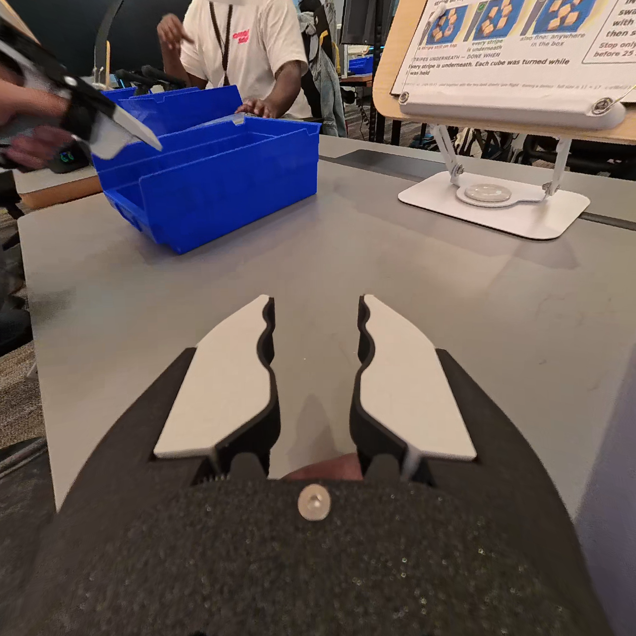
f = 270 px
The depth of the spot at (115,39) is 105 inches.
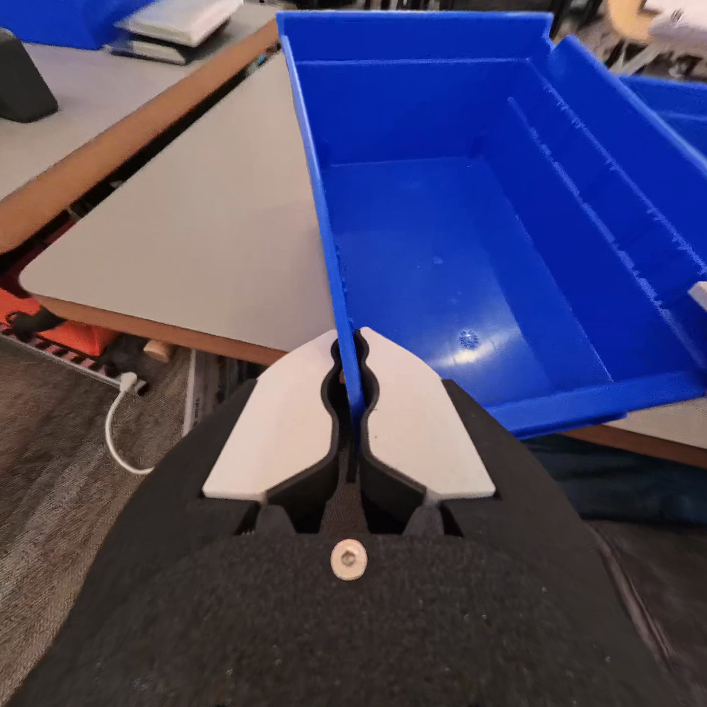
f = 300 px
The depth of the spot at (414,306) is 9 inches.
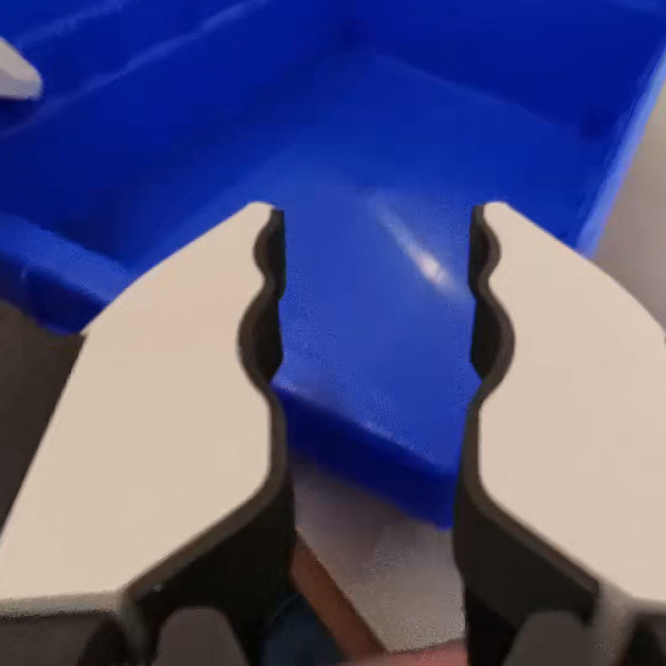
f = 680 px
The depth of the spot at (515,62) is 14 inches.
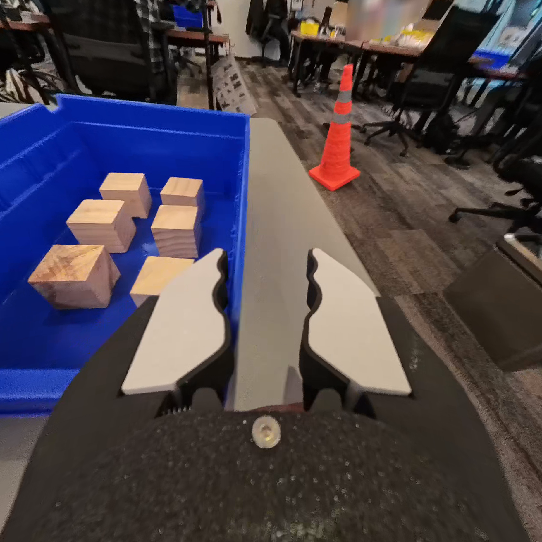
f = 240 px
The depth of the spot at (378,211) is 66 inches.
